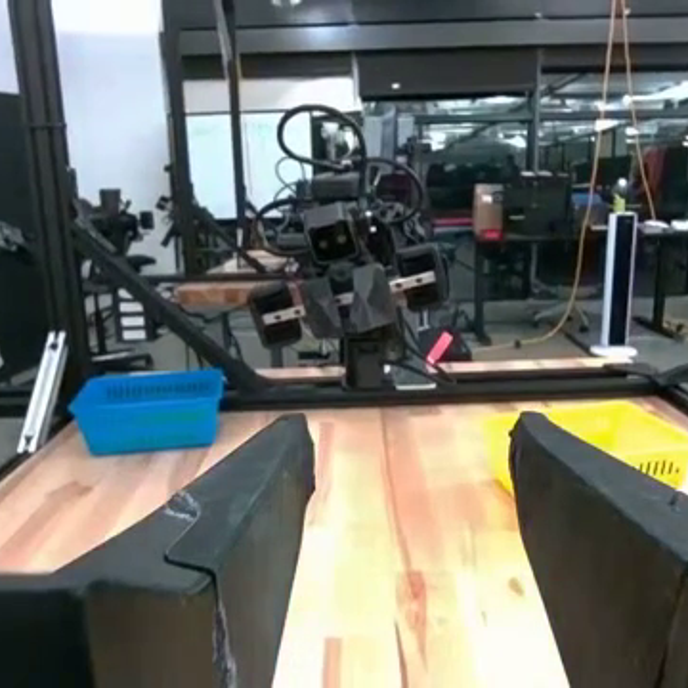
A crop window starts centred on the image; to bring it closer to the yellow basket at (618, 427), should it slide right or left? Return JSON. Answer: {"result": "right"}
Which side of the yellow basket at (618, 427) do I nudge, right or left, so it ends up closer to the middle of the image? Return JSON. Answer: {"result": "right"}
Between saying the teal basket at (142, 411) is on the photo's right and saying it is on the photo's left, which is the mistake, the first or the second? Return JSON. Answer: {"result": "the first"}
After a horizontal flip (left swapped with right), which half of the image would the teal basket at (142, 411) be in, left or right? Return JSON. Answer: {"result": "right"}
